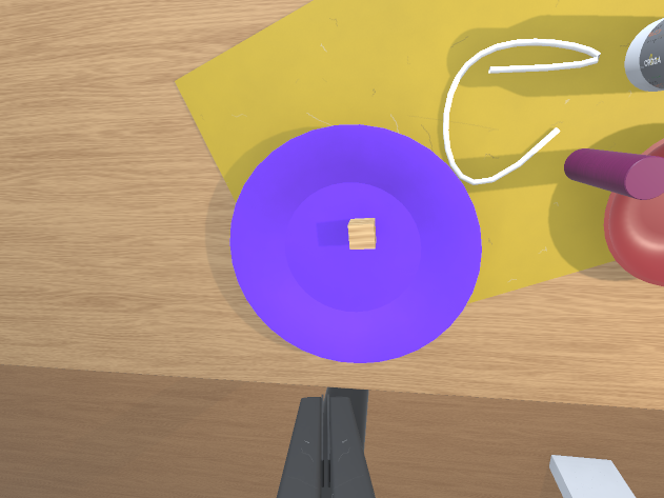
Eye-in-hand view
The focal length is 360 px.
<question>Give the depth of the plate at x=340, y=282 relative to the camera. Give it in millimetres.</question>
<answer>314 mm.</answer>
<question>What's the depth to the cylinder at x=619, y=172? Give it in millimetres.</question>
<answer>198 mm.</answer>
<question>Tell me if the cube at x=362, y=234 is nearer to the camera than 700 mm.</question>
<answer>Yes.</answer>
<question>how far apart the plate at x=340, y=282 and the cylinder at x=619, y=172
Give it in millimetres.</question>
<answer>205 mm.</answer>
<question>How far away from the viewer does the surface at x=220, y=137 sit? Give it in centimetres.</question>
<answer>29.3 cm.</answer>
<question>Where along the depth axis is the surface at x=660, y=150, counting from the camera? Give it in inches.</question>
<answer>9.3 in.</answer>
